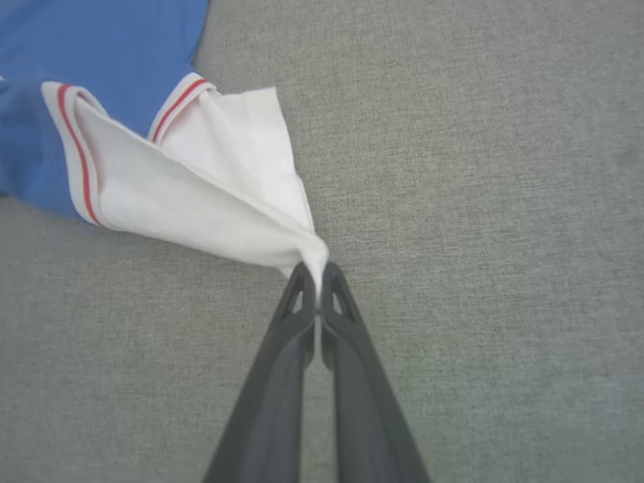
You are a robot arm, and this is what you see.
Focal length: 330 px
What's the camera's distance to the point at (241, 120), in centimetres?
About 15.6cm.

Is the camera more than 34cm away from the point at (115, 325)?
No.

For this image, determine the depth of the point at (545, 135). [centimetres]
About 15.1cm.

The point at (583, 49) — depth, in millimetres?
About 163mm.

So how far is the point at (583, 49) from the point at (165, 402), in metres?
About 0.260m.

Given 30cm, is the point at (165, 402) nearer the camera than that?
Yes.

